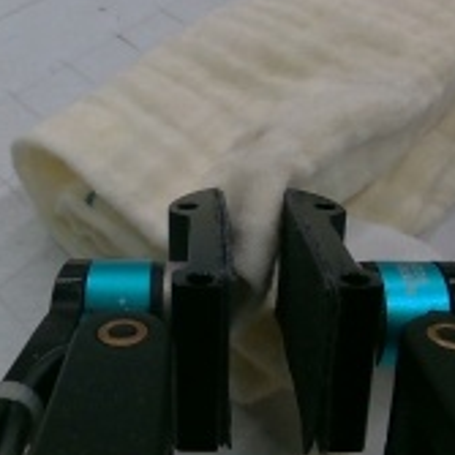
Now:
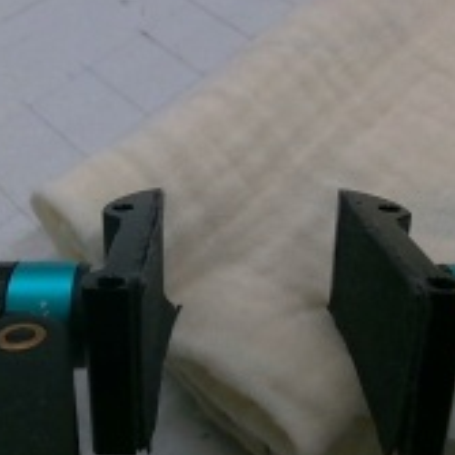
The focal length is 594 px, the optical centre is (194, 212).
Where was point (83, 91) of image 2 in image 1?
[62, 83]
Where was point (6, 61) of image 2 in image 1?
out of view
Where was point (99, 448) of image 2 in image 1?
on the gripper
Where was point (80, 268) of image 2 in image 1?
on the gripper
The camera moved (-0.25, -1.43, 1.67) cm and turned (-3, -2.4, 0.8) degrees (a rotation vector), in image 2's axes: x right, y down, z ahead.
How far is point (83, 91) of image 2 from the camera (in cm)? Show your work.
Same point in image 1: (62, 83)
Lens distortion: small
With the camera's turn undone = (62, 83) rotated by (3, 2.4, -0.8) degrees = (84, 53)
Shift in y = 53 - 91 = -38 px
Pixels from centre = 53 - 212 = -159 px
Depth = (focal length * move down - pixels from centre * move ahead) / shift = (594 * (-1.43) - (-159) * 1.67) / (-38) = (-849.42 - (-265.53)) / (-38) = -583.89 / (-38) = 15.4 cm
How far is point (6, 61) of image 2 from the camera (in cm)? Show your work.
Same point in image 1: out of view, so can't triangulate
Depth ~ 16.0 cm
